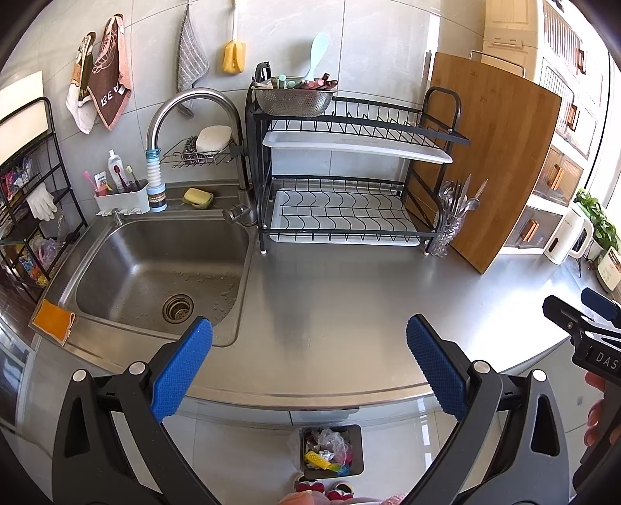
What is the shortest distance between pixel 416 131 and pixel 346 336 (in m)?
0.384

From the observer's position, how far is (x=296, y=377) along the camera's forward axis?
346mm

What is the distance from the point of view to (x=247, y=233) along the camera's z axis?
0.638 meters

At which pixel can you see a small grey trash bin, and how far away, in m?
[359,451], 0.580 m

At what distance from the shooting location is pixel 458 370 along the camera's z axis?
6.7 centimetres

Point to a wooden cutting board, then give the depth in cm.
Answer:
[501,163], 39.0 cm

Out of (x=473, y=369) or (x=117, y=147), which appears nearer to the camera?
(x=473, y=369)

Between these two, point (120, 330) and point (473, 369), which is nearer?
point (473, 369)

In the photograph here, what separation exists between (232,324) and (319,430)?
60.8 cm

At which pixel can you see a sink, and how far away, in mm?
(117, 272), 634 mm

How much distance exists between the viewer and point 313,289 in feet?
1.577

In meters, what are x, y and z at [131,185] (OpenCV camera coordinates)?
(-0.600, -0.214, 0.615)

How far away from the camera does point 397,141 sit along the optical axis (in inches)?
16.43

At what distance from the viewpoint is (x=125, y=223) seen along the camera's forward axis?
0.641 m

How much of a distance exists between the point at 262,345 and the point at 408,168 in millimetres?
630

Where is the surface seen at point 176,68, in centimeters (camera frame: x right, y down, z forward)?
(-36.6, -49.2, 43.1)

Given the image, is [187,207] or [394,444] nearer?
[187,207]

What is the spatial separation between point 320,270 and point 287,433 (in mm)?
868

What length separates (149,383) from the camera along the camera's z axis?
0.061 metres

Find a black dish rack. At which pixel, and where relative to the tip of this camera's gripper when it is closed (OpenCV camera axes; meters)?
(349,186), offset (0.119, -0.227, 0.574)

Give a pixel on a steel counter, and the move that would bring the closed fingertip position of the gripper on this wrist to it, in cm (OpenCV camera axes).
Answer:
[369,295], offset (12.0, 5.9, 34.4)

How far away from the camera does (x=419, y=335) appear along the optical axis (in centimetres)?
9.7
